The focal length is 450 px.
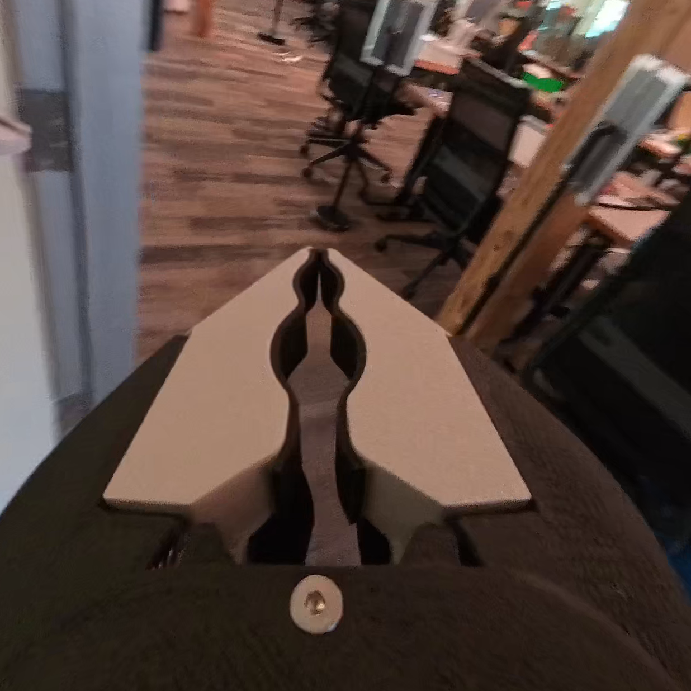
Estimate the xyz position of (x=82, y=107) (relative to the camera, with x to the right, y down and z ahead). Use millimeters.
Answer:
(-345, -313, 535)

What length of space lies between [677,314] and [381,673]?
1166mm

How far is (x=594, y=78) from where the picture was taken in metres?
1.16

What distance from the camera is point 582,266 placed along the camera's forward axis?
6.093 feet

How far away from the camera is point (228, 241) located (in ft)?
6.91

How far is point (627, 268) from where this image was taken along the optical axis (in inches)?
40.83

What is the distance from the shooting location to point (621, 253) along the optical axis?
3.19 meters

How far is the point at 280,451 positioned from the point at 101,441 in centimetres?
2.9

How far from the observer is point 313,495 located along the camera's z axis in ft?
4.52

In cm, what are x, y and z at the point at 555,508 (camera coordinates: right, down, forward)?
(2.9, 2.2, 6.9)

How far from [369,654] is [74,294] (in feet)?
2.75

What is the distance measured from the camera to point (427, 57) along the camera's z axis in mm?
2276

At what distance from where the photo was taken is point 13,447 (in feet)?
2.91

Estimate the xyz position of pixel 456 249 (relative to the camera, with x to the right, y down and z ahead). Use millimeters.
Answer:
(550, -497, 2253)

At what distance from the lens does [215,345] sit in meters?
0.09

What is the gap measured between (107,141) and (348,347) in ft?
2.17
